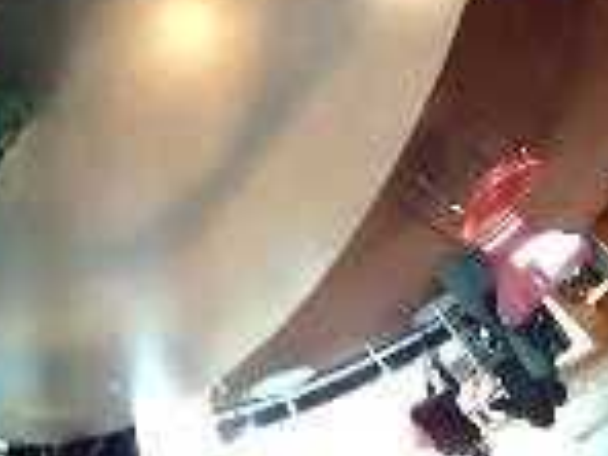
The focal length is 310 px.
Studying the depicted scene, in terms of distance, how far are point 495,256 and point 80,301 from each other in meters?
1.382

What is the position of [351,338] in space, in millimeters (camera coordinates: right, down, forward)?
(399, 980, 2655)

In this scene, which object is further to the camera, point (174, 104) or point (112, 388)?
point (112, 388)

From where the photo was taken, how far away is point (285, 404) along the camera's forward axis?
3.050m

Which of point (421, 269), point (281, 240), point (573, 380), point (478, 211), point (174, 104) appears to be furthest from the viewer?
point (573, 380)

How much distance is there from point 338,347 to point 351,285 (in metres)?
1.055

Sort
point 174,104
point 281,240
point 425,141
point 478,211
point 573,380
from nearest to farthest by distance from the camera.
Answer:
point 174,104 < point 281,240 < point 478,211 < point 425,141 < point 573,380

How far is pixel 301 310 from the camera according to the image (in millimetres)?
1896

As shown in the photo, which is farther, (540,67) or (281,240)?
(540,67)

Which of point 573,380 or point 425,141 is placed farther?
point 573,380

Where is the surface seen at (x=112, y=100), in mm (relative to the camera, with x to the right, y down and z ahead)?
(-56, -34, 76)

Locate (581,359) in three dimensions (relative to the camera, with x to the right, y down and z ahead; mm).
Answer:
(5540, 2997, 4676)

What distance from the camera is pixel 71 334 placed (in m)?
0.142

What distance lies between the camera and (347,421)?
10.913ft

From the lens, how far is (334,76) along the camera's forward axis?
0.317ft

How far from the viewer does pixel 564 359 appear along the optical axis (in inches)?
191.69

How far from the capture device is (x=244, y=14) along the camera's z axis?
7.3 centimetres

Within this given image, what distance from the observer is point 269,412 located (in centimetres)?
301.5

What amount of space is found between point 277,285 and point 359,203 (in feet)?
0.213

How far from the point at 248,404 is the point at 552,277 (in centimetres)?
296.1

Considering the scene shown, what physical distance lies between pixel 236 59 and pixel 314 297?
5.979ft

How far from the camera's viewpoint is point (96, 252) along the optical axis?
0.112m

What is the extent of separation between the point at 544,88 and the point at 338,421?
12.363 ft
